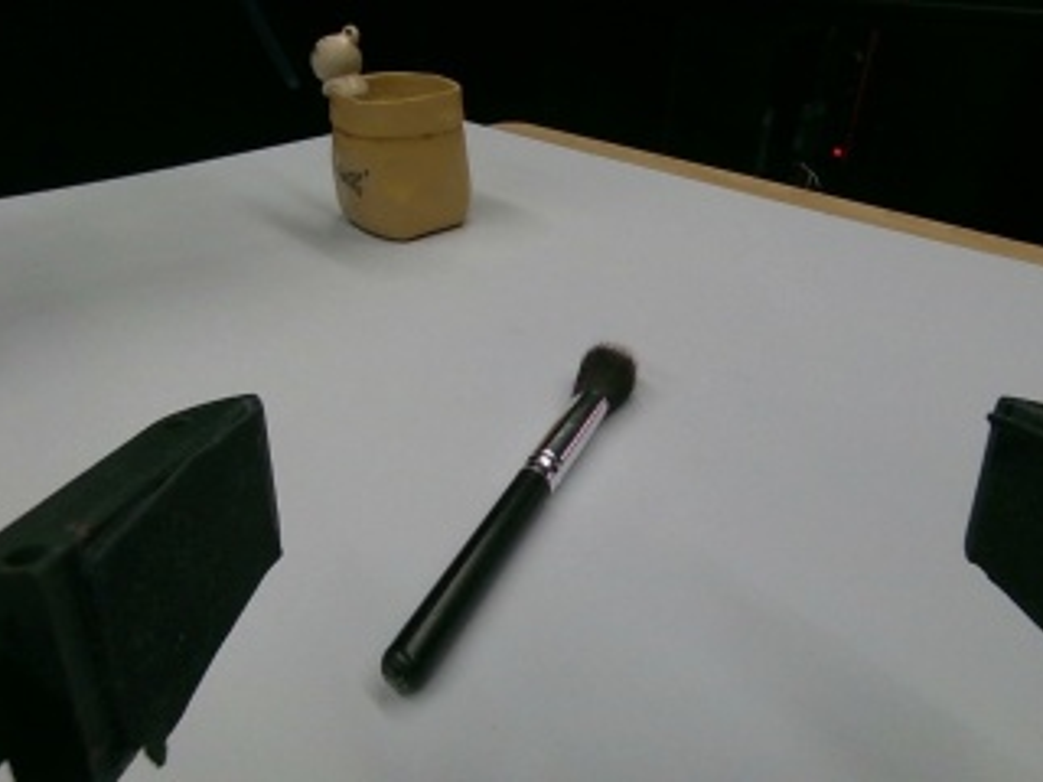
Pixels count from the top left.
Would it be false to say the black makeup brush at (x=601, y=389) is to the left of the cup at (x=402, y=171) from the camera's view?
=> yes
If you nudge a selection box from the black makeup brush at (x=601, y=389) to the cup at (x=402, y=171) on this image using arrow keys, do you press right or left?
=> left
